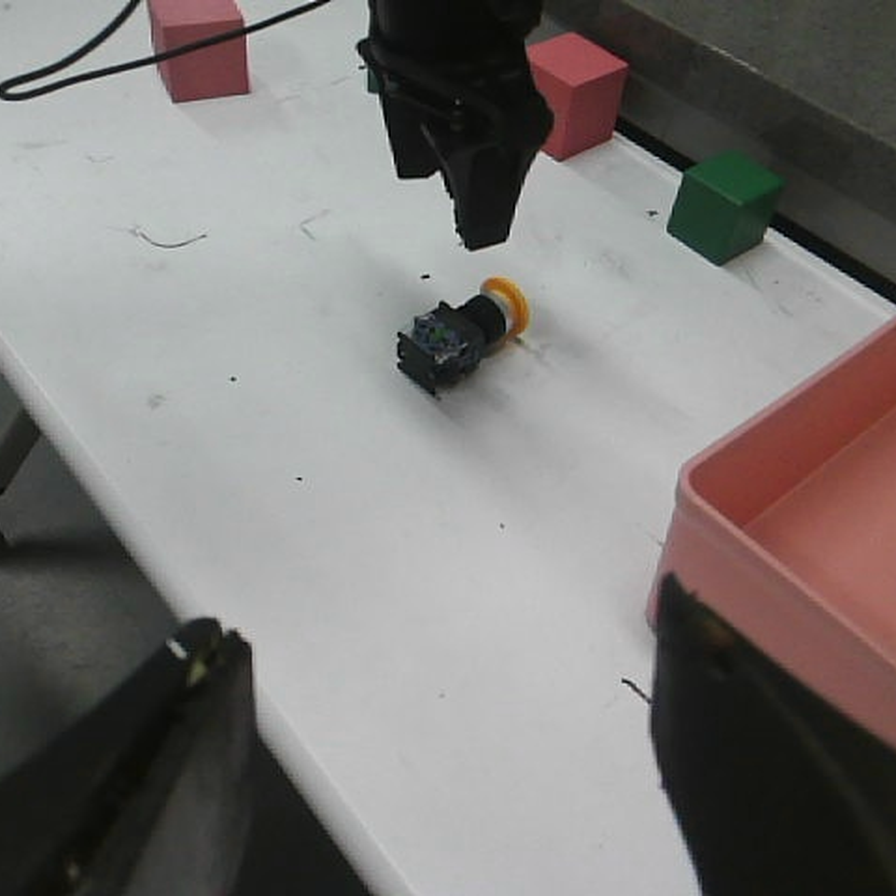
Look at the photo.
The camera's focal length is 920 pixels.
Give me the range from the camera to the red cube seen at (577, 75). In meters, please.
0.657
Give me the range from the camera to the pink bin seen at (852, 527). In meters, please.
0.480
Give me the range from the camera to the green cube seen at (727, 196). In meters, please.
0.593
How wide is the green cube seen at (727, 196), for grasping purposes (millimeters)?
67
